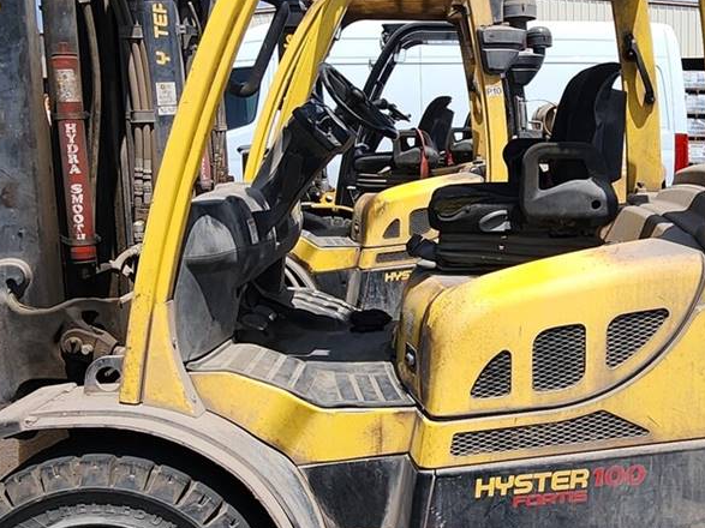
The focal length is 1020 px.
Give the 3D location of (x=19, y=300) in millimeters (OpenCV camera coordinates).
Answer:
(-1010, 109, 3377)

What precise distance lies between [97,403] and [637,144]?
2.52 metres

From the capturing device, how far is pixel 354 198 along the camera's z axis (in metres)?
8.97

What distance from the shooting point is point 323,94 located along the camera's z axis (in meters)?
10.9

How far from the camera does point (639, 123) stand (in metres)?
4.35

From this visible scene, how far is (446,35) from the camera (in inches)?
414

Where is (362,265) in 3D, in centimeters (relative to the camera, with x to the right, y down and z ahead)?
(9, 1, 673)

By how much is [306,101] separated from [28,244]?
274 cm

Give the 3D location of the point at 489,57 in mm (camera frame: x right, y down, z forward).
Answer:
(1014, -1507, 7309)

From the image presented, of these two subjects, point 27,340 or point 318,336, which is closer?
point 27,340

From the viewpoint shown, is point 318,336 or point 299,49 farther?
point 299,49

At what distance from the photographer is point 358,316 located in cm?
452

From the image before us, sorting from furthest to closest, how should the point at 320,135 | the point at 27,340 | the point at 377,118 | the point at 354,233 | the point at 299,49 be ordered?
the point at 377,118 > the point at 354,233 > the point at 299,49 > the point at 320,135 > the point at 27,340

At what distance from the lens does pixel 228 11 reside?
2.86 m

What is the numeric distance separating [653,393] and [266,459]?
1.13 m

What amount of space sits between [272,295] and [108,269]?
3.50ft

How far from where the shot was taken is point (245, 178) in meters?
5.31

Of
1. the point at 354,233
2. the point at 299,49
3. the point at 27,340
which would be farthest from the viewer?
the point at 354,233

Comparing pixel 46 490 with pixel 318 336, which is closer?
pixel 46 490

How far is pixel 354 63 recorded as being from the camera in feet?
40.5

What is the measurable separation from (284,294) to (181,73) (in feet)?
10.8

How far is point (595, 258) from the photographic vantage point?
295 cm

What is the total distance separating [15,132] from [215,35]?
0.79 meters
